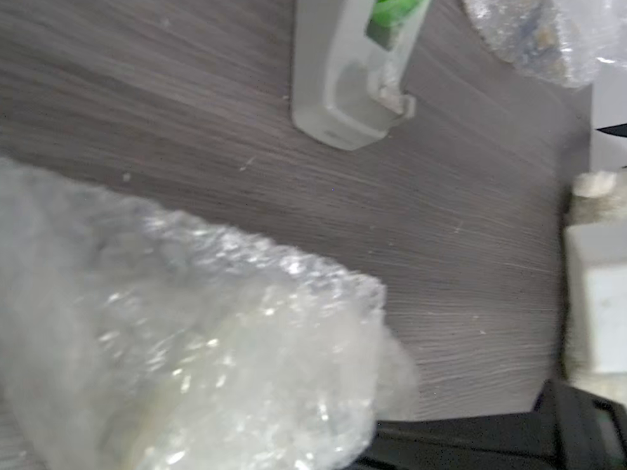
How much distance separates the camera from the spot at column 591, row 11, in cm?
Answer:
34.8 cm
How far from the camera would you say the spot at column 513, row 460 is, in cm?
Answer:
13.6 cm
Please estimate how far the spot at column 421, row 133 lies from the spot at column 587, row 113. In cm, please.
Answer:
41.8 cm
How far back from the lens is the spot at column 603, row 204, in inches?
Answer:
19.0 in
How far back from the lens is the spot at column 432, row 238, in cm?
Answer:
31.7 cm
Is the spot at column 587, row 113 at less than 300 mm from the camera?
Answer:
no
